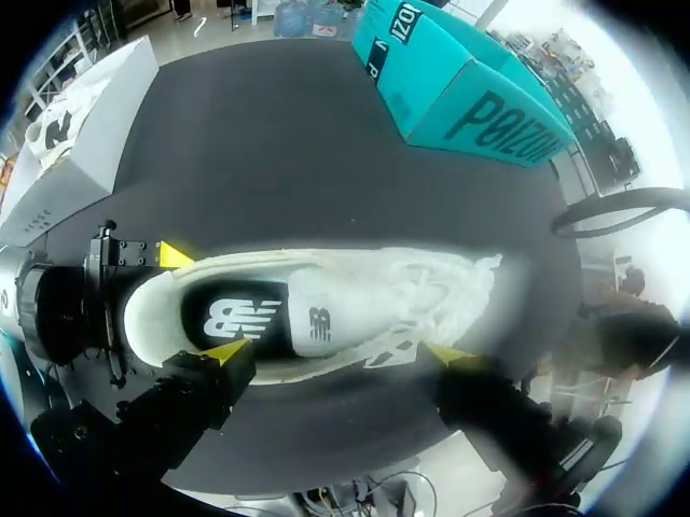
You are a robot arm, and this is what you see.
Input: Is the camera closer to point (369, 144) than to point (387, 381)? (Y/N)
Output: N
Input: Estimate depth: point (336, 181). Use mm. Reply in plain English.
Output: Relative to the camera, point (336, 181) sits at a depth of 233 millimeters.
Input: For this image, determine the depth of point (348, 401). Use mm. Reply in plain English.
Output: The photo places point (348, 401) at a depth of 197 millimeters.
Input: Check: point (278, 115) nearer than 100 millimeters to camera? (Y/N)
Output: N
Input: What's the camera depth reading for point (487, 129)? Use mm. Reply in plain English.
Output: Point (487, 129) appears at a camera distance of 228 millimeters.
